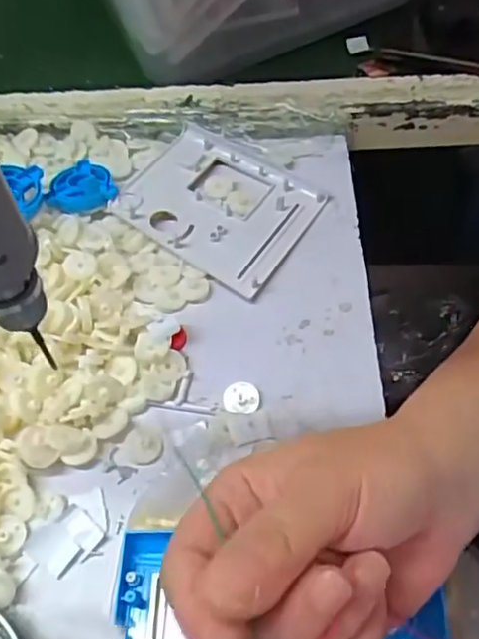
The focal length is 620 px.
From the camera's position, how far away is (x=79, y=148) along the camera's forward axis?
1.795ft

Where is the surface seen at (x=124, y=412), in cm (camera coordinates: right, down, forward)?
(-7.4, 6.1, 41.1)

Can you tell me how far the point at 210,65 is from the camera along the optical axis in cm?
61.0

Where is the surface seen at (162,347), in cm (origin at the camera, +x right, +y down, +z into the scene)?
(-5.1, 1.9, 42.0)

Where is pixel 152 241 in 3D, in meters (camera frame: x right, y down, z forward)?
(-0.066, -0.060, 0.483)

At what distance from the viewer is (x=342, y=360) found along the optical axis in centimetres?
42.9

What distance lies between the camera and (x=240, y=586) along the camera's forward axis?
16.4cm

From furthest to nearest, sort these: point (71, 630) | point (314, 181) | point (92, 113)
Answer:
point (92, 113), point (314, 181), point (71, 630)

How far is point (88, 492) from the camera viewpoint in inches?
15.35

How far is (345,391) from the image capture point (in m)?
0.413

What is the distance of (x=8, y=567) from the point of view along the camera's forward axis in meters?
0.361

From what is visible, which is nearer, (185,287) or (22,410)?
(22,410)

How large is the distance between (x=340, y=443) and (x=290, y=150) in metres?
0.367

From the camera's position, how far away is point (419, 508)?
0.701 feet

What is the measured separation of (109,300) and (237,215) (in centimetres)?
12.6

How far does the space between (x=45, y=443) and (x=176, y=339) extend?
0.359 feet

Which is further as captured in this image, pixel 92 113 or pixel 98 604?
pixel 92 113

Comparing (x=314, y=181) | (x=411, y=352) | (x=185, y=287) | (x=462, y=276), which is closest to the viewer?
(x=185, y=287)

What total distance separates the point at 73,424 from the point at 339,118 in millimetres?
337

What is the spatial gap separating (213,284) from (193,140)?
14.6 cm

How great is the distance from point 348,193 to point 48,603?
1.178 feet

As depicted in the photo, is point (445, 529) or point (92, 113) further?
point (92, 113)

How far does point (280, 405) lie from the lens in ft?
1.344
